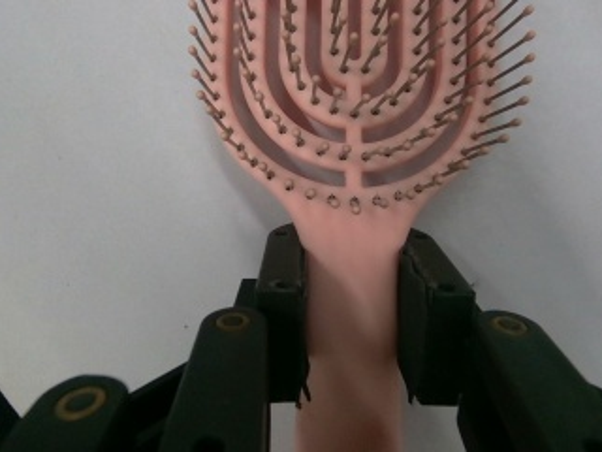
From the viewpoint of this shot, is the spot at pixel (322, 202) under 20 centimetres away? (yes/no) yes
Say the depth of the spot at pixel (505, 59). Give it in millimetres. 104 millimetres or so.
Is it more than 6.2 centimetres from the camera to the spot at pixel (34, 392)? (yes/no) yes
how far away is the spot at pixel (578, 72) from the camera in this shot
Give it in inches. Somewhere near 4.1 inches.
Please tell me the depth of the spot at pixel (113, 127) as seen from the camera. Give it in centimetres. That's 10.7 centimetres.
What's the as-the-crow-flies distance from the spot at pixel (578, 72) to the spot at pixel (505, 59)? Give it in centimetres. It comes to 2.0 centimetres.
